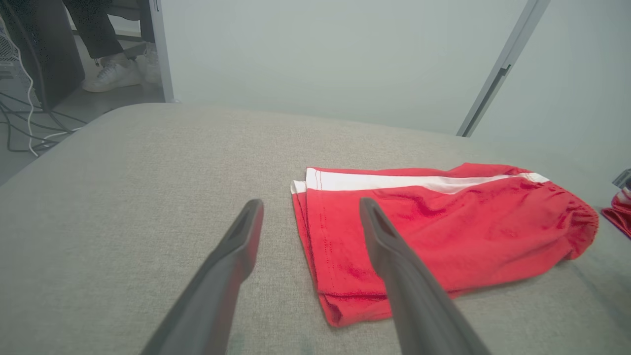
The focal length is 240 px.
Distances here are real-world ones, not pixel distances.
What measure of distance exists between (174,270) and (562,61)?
109.9cm

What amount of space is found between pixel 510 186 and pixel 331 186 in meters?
0.22

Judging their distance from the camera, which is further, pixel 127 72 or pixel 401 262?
pixel 127 72

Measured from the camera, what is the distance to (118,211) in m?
0.21

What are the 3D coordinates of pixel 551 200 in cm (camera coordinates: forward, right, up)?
(25.5, 26.1, -1.4)

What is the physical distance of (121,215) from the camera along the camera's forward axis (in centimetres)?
21.3

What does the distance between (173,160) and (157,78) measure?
5.203 ft

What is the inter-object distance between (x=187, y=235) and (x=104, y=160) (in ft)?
0.53

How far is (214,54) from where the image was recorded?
658mm

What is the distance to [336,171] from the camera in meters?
0.29

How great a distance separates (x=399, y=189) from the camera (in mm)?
263

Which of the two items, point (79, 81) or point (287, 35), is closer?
point (287, 35)

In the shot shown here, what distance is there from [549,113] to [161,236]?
115.7 centimetres

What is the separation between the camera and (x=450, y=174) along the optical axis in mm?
295

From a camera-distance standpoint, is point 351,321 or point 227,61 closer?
point 351,321

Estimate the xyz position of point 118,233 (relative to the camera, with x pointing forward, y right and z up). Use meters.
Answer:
(0.199, -0.166, -0.038)

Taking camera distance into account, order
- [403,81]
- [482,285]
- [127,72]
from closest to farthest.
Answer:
[482,285], [403,81], [127,72]

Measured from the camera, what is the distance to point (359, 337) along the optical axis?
0.567 ft

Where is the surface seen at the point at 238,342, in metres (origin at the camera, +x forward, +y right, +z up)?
(0.157, -0.050, -0.102)

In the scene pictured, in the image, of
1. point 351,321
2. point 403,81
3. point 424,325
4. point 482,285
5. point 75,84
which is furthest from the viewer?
point 75,84

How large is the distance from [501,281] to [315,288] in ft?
0.55

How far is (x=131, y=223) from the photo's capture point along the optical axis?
209 millimetres

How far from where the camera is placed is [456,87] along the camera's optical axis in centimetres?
74.7
